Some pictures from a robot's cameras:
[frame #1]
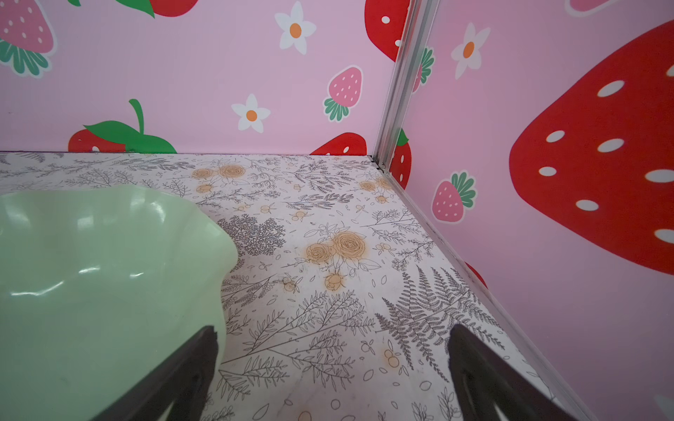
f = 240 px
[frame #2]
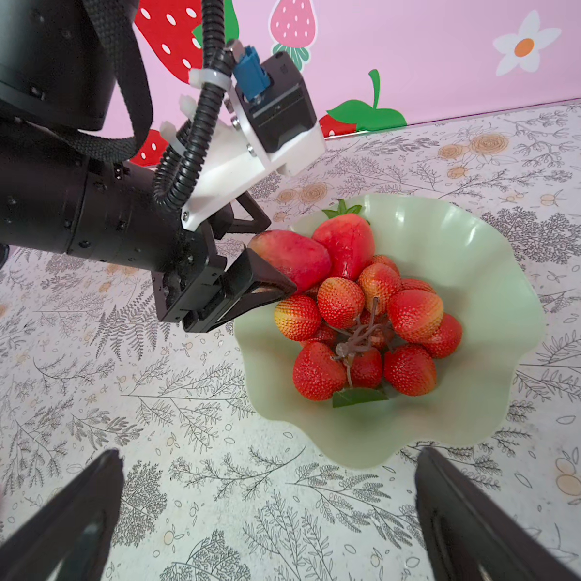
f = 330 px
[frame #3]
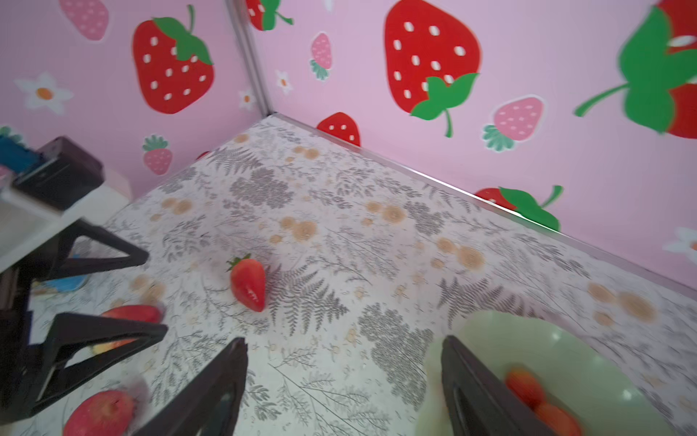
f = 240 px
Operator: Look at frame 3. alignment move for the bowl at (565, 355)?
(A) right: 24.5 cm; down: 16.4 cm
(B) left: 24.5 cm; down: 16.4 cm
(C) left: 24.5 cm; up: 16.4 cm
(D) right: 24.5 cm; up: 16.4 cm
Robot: A
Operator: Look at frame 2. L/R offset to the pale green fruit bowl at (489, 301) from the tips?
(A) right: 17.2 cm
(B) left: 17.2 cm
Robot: A
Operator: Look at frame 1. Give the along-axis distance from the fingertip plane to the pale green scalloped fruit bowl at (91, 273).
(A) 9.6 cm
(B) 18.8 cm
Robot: A
